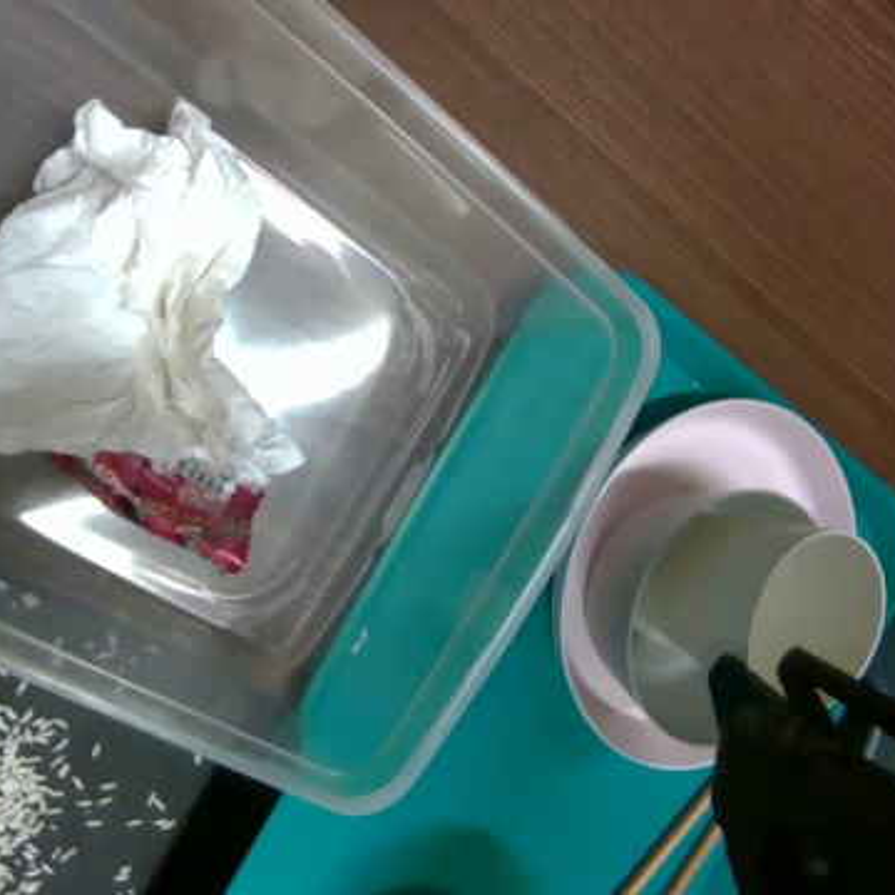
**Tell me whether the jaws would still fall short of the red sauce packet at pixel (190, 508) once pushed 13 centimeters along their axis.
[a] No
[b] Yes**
b

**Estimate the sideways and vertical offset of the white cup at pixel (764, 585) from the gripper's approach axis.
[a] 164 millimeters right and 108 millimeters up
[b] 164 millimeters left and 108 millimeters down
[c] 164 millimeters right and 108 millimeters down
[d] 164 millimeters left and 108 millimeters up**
c

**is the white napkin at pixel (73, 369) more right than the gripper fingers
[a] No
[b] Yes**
a

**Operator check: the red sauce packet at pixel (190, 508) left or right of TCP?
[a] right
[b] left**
b

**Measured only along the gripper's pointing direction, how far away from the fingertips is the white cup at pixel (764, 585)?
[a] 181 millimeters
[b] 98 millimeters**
a

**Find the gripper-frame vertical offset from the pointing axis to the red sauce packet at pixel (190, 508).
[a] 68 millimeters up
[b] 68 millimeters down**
b

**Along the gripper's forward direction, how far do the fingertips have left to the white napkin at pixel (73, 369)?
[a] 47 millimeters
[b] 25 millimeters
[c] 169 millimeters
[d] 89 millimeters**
c

